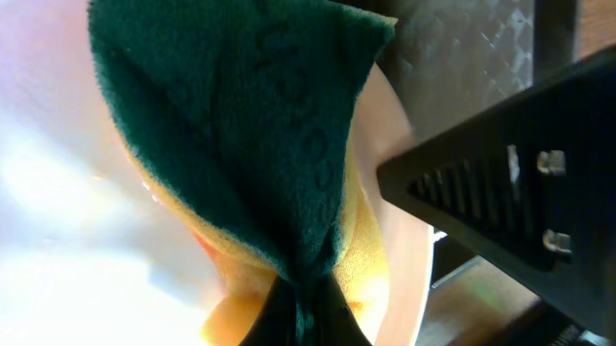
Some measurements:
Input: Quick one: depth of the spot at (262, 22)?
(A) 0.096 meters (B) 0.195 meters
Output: (A)
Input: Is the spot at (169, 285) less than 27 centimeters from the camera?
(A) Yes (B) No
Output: (A)
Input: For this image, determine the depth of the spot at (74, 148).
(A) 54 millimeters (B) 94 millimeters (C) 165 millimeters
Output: (B)
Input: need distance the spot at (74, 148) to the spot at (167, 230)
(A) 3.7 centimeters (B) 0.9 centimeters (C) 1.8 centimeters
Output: (A)
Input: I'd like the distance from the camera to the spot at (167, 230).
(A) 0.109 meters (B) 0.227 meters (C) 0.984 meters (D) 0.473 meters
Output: (A)
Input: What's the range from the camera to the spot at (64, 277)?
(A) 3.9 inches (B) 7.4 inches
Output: (A)
